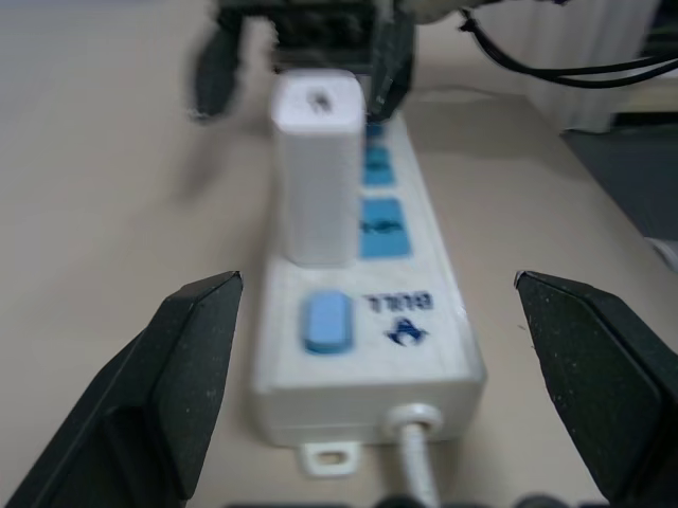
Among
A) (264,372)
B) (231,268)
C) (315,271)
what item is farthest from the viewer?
(231,268)

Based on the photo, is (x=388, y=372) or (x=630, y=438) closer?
(x=630, y=438)

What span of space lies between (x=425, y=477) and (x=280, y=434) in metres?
0.04

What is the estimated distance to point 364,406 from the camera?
0.11 metres

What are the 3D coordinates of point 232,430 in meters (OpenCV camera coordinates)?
(-0.033, 0.054, 0.129)

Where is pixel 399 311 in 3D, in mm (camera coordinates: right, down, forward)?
(17, 16, 118)

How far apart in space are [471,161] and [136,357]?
0.22m

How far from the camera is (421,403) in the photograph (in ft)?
0.36

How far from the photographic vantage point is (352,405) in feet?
0.36

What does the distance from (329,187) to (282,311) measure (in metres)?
0.04

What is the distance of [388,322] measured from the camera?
0.379 ft

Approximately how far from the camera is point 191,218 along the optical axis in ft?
0.68

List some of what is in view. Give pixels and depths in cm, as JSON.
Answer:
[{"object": "small blue switch", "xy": [325, 321], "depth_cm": 11.2}]

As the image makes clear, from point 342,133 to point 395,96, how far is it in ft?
0.24

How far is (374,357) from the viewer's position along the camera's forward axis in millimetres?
108

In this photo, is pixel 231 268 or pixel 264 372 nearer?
pixel 264 372

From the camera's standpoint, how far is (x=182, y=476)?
0.07m

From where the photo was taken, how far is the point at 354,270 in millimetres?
130
